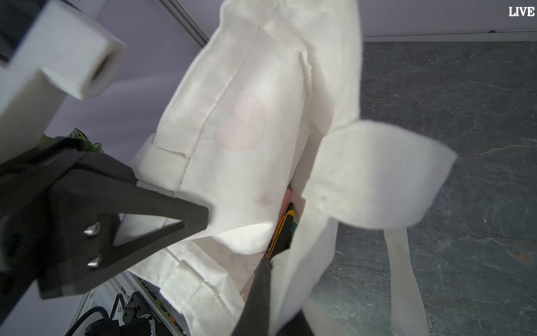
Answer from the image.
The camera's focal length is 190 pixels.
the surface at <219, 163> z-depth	14 cm
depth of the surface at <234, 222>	15 cm
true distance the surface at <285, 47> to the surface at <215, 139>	8 cm
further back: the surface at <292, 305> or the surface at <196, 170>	the surface at <196, 170>
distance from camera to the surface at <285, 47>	13 cm
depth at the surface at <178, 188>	13 cm
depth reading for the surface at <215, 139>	13 cm
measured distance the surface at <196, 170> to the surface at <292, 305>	10 cm
